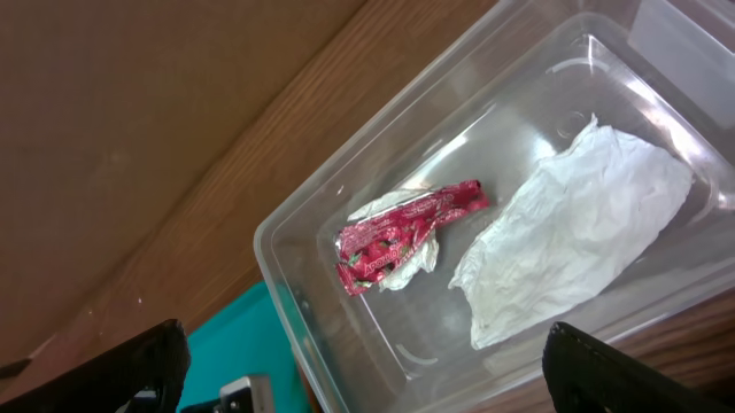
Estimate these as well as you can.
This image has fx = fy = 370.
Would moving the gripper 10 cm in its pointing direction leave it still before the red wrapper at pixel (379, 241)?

Yes.

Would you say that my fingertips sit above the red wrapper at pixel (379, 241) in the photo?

No.

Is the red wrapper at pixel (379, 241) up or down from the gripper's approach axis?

Down.

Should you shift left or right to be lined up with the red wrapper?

right

